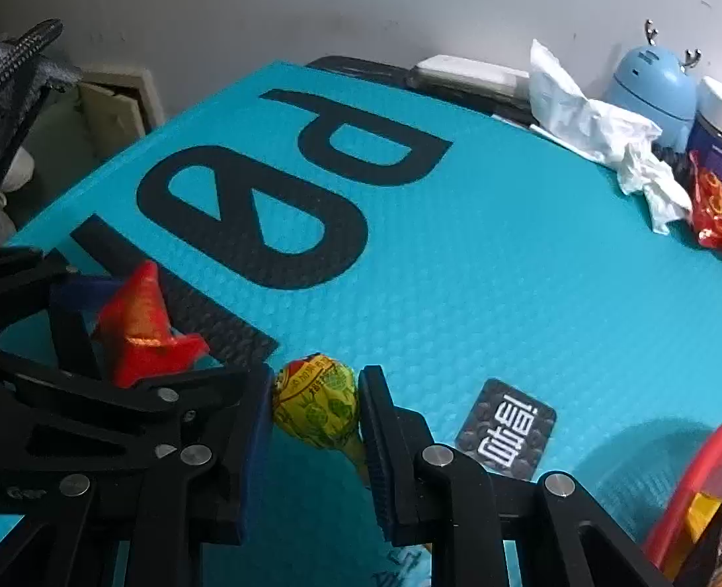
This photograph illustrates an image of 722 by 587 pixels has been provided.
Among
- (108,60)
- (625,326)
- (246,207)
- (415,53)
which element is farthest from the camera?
(108,60)

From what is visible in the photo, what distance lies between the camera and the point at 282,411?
4.25 inches

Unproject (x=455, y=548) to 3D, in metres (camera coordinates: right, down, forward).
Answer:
(0.016, 0.042, 0.056)

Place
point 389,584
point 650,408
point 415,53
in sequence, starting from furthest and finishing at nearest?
1. point 415,53
2. point 650,408
3. point 389,584

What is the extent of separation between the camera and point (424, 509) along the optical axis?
7.1 cm

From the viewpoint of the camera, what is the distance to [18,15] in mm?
713

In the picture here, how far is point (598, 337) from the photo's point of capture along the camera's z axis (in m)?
0.188

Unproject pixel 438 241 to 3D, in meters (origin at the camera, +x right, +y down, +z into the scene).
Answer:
(0.044, -0.029, 0.225)

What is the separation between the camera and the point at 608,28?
263mm

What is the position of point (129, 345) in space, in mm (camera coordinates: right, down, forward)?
(-91, 22, 143)

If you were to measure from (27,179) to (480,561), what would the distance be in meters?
0.894

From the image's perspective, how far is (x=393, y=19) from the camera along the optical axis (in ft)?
1.216

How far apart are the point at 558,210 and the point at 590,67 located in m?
0.193

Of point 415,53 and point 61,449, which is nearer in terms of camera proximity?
point 61,449

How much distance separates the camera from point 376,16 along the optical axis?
0.377 metres

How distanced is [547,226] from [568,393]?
0.361 feet

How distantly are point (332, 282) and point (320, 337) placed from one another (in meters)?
0.033

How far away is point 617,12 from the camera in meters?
0.247

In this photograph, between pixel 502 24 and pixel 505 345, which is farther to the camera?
pixel 502 24

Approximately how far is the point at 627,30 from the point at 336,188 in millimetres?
313

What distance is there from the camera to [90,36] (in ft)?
2.092

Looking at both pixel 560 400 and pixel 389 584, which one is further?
pixel 560 400

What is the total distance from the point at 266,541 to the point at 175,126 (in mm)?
318
